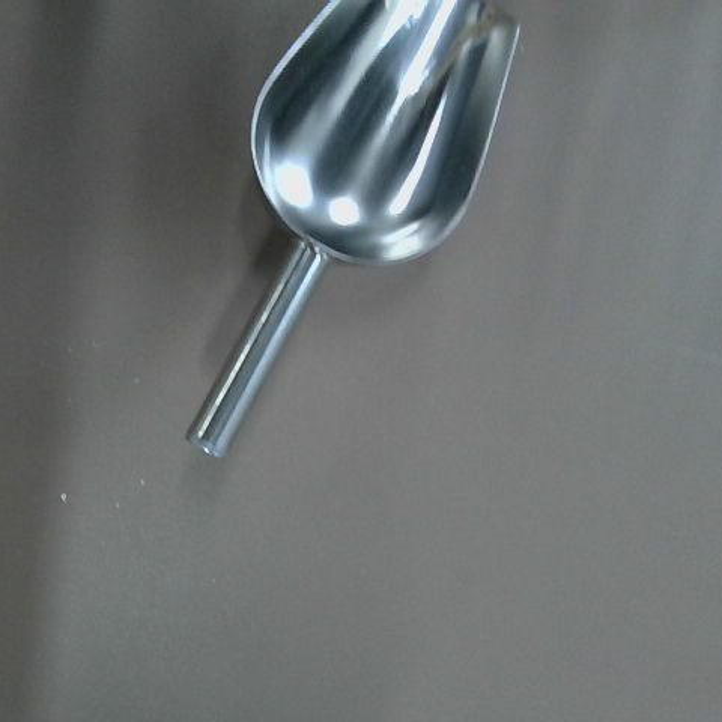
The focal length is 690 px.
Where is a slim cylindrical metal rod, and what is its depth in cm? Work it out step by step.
Pixel: (212, 432)
Endpoints: (241, 339), (274, 357)
Apparent size = √((274 − 241)² + (357 − 339)²) = 38 px
Physical size ≈ 1.8 cm
Depth = focal length × physical size / apparent size = 690 × 1.8 / 38 = 32.7 cm
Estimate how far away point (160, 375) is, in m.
0.34
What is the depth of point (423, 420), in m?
0.36
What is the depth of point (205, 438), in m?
0.34
